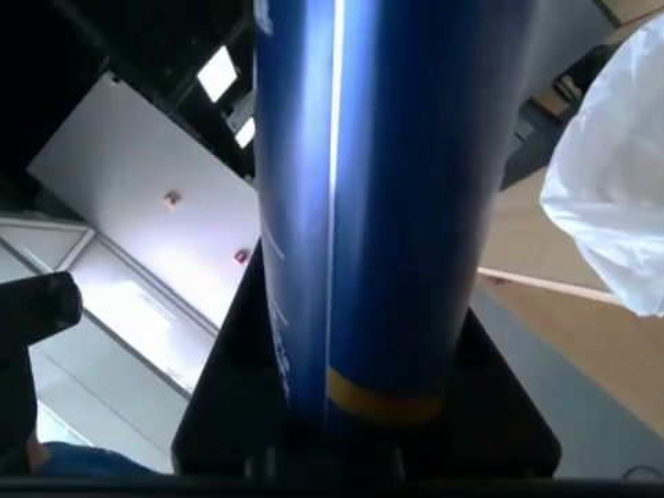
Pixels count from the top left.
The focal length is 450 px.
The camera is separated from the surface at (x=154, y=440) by 213 cm.
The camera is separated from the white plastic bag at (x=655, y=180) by 47 cm.
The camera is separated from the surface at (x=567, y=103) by 94 cm.
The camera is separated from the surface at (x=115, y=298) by 277 cm.
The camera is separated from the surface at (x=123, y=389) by 214 cm.
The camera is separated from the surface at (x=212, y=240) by 297 cm.
